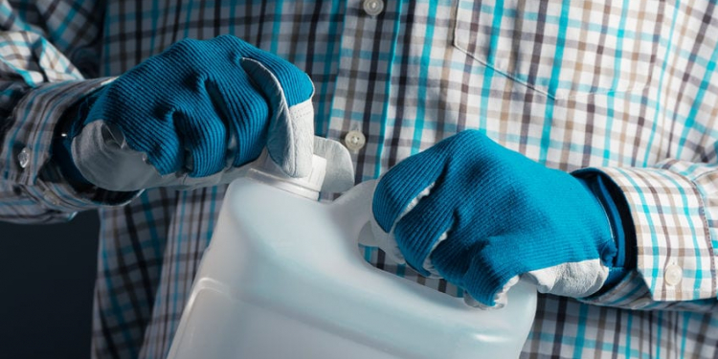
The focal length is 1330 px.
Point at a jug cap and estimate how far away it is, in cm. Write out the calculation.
Location: (287, 182)
Edge pixels: (249, 169), (323, 182)
Apparent size = sqrt((323 - 249)**2 + (182 - 169)**2) = 75 px
Real size ~ 4.1 cm
Depth = focal length * real size / apparent size = 1330 * 4.1 / 75 = 72.7 cm
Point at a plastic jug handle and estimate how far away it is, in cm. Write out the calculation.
Location: (358, 212)
Edge pixels: (355, 186), (362, 244)
Apparent size = sqrt((362 - 355)**2 + (244 - 186)**2) = 58 px
Real size ~ 3.2 cm
Depth = focal length * real size / apparent size = 1330 * 3.2 / 58 = 73.4 cm
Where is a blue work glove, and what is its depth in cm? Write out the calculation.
Location: (201, 119)
Edge pixels: (69, 130), (313, 110)
Apparent size = sqrt((313 - 69)**2 + (130 - 110)**2) = 245 px
Real size ~ 13.1 cm
Depth = focal length * real size / apparent size = 1330 * 13.1 / 245 = 71.1 cm
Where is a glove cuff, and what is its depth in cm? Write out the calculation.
Location: (615, 221)
Edge pixels: (598, 170), (625, 275)
Apparent size = sqrt((625 - 598)**2 + (275 - 170)**2) = 108 px
Real size ~ 6.5 cm
Depth = focal length * real size / apparent size = 1330 * 6.5 / 108 = 80.0 cm
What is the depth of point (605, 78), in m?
0.884
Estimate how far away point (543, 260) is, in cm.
70.5
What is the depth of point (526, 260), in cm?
69.3
